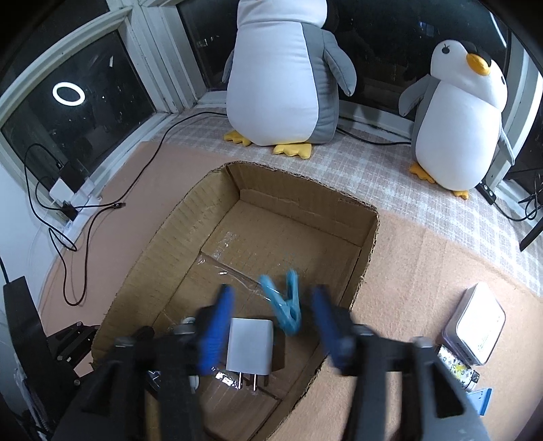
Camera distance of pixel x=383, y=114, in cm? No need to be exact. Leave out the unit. 28
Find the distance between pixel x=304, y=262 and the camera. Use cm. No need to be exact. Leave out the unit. 20
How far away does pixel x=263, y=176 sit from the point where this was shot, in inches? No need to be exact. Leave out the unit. 8
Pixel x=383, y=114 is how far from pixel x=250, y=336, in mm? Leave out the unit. 381
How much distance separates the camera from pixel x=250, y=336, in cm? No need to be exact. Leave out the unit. 15
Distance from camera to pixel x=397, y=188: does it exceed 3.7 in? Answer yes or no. Yes.
